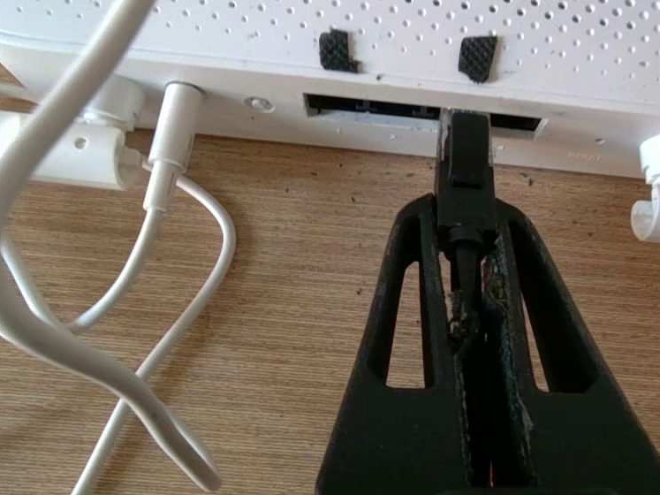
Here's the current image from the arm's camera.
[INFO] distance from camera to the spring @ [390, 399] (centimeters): spring not found
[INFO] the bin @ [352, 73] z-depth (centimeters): no bin in this image
